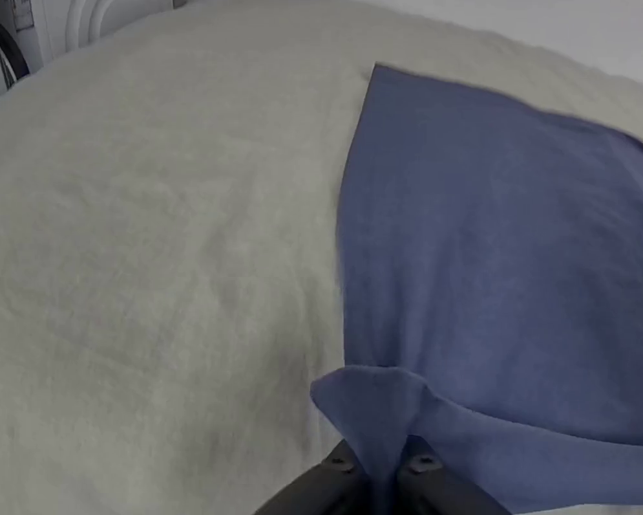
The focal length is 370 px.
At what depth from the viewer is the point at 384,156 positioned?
0.286 metres

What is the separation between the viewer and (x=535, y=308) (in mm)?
192

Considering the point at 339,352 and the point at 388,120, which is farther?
the point at 388,120

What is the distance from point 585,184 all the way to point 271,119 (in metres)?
0.301

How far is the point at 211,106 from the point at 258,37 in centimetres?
26.8

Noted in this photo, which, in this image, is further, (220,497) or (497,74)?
(497,74)

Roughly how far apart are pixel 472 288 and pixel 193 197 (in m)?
0.193

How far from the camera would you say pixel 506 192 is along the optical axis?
263mm

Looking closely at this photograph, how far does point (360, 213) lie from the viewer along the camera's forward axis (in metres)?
0.239

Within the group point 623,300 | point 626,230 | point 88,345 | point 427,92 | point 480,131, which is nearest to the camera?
point 88,345

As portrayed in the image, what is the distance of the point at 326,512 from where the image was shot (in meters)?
0.067

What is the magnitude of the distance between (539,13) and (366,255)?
3.689ft

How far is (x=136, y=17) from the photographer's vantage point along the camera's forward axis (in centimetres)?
81.3

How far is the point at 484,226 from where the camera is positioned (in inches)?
9.29

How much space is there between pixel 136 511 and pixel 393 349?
0.144 m

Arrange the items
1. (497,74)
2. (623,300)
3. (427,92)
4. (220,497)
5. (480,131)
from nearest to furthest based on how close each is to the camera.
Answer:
(220,497) → (623,300) → (480,131) → (427,92) → (497,74)

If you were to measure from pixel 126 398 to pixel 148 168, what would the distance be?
0.605 feet

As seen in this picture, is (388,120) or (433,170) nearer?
(433,170)

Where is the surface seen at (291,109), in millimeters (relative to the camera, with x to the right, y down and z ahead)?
(-33, -143, 339)

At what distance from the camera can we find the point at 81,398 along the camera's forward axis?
5.97 inches

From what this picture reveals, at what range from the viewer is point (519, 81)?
47.3cm

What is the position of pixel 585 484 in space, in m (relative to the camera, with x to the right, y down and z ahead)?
(0.123, 0.110, 0.121)

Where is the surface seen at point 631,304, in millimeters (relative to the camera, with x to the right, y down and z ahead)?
(214, 31, 192)
